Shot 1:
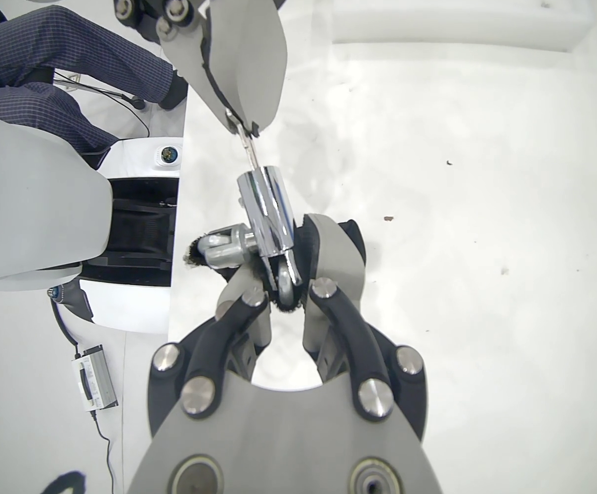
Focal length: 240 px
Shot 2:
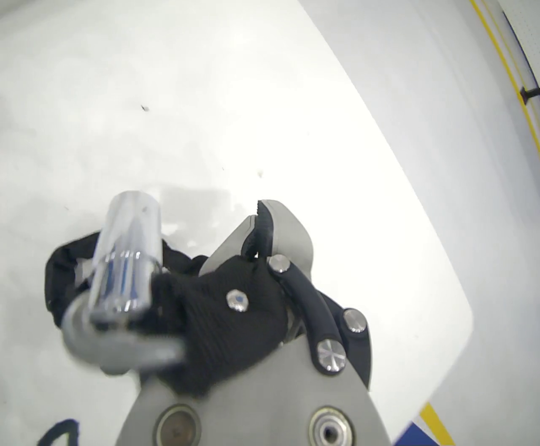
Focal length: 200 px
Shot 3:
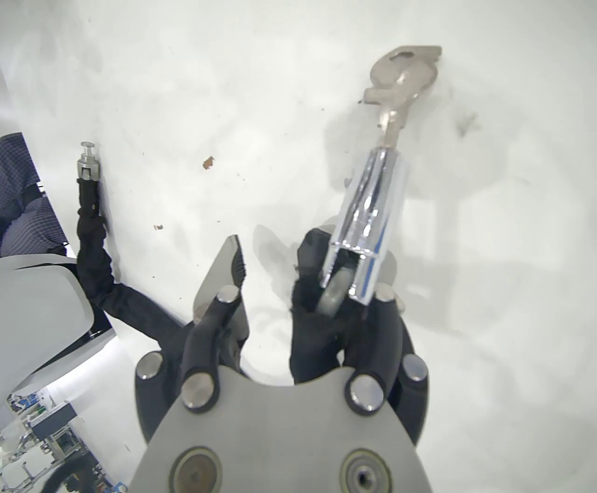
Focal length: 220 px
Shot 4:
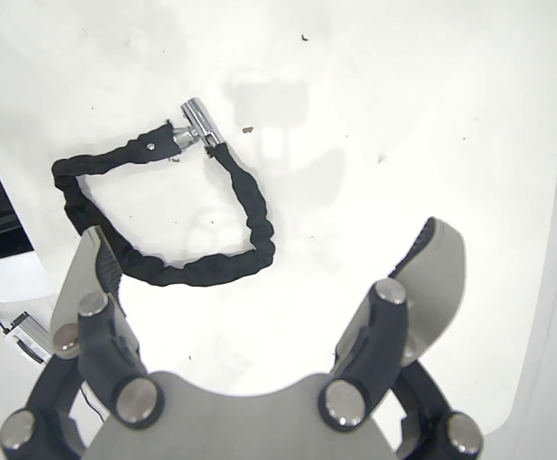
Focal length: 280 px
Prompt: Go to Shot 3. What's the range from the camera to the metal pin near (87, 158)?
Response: The metal pin near (87, 158) sits about 7.7 inches away.

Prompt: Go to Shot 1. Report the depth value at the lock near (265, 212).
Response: The lock near (265, 212) sits about 3.4 inches away.

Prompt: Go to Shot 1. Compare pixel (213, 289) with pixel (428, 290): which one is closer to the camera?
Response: That would be pixel (428, 290).

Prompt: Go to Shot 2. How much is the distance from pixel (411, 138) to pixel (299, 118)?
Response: approx 48.2 inches

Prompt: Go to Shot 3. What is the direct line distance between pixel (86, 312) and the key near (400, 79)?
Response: Somewhere around 22.2 inches.

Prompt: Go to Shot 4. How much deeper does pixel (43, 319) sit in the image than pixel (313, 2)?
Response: by 33.0 inches

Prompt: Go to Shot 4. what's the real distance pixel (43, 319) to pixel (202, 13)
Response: My estimate is 54.4 inches.

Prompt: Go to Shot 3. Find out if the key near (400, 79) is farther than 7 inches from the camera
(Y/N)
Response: N.

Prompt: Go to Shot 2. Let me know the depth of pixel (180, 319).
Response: Roughly 2.4 inches from the viewpoint.

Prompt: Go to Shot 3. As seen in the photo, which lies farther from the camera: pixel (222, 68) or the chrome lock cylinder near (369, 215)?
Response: Probably pixel (222, 68).

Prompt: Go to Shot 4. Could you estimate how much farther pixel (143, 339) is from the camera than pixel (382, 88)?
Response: About 4.2 inches.

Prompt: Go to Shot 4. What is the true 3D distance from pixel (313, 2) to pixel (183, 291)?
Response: I get 12.9 inches.

